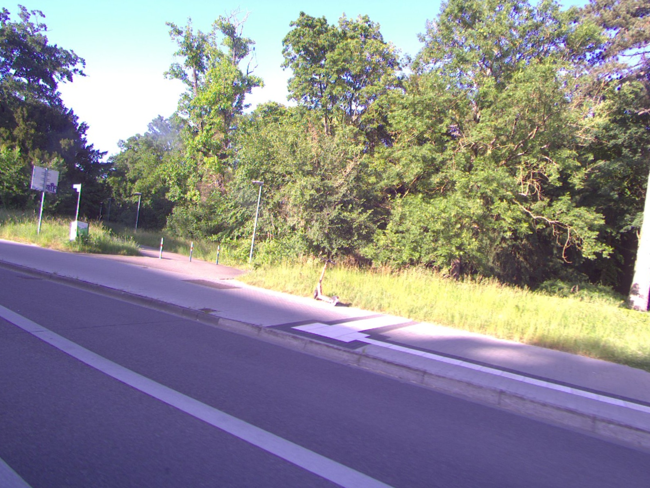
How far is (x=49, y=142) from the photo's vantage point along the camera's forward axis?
3909 centimetres

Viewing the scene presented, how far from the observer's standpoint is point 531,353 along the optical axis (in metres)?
7.68

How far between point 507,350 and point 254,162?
64.1ft

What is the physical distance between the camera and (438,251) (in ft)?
68.3

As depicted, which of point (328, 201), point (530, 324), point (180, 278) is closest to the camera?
point (530, 324)

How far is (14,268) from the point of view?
37.8 ft

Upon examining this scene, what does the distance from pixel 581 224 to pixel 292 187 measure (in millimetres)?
13958

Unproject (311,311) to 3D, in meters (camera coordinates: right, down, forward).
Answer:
(-0.31, 1.54, 9.49)

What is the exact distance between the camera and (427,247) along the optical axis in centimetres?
1807

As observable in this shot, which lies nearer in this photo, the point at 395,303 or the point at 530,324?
the point at 530,324

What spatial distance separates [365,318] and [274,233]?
15.6 meters

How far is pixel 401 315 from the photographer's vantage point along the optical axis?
34.3 feet

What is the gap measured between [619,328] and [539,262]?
21891 mm

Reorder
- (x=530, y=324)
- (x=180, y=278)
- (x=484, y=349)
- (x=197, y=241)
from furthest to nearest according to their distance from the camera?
(x=197, y=241), (x=180, y=278), (x=530, y=324), (x=484, y=349)

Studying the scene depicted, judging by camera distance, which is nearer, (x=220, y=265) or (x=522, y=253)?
(x=220, y=265)

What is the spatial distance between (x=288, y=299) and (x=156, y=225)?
40972 millimetres

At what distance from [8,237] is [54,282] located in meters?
12.0

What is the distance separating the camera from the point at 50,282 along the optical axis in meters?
10.5

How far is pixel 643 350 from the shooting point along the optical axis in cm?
869

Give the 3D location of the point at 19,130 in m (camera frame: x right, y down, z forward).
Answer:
(-27.42, -9.74, 37.45)

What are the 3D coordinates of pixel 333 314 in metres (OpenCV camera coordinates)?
(0.20, 1.59, 9.37)

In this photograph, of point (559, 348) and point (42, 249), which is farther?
point (42, 249)

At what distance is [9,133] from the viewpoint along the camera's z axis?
123 feet
